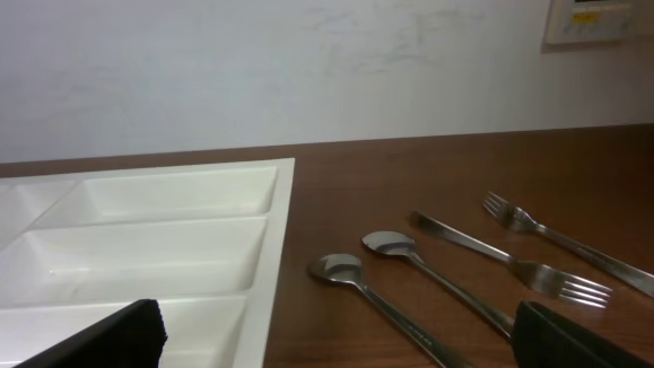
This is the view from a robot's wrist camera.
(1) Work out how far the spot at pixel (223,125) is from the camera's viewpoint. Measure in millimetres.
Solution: The camera is 614 millimetres from the spot at pixel (223,125).
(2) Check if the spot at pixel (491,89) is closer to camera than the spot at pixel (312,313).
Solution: no
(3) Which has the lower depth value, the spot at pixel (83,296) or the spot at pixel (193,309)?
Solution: The nearer one is the spot at pixel (193,309).
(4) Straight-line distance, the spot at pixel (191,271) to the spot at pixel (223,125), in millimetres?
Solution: It comes to 317 millimetres.
